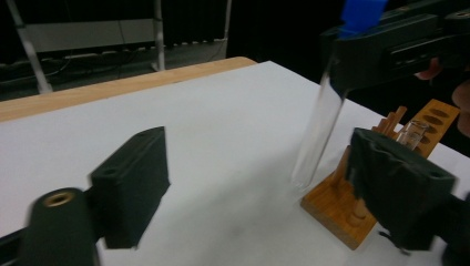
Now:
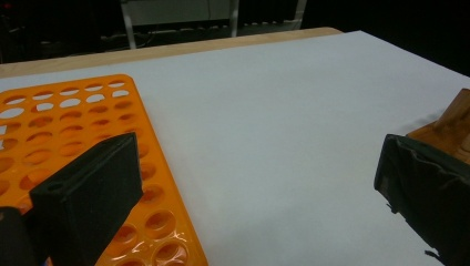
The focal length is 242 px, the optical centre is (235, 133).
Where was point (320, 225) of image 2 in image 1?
out of view
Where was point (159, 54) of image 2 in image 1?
[25, 111]
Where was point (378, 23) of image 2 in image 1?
[294, 46]
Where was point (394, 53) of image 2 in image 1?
[300, 86]
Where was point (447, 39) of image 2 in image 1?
[350, 61]
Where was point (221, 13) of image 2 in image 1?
[144, 36]
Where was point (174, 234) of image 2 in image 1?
out of view
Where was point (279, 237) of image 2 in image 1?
out of view
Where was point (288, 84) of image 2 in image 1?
[183, 141]
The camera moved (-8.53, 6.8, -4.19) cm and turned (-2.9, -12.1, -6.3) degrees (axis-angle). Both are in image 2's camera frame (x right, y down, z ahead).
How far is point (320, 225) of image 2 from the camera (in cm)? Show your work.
In image 1: out of view, so can't triangulate
Estimated depth ≈ 20.7 cm
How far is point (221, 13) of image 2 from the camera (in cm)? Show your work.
In image 1: (144, 36)
Lens distortion: small
Corrected for the turn = (144, 36) rotated by (2.9, 12.1, 6.3) degrees = (209, 20)
Shift in x = 209 − 221 = -12 px
Pixels from centre = 209 − 235 = -26 px
Depth = (focal length × move right − pixels from centre × move ahead) / shift = (242 × (-8.53) − (-26) × (-4.19)) / (-12) = (-2064.26 − 108.94) / (-12) = -2173.2 / (-12) = 181.1 cm
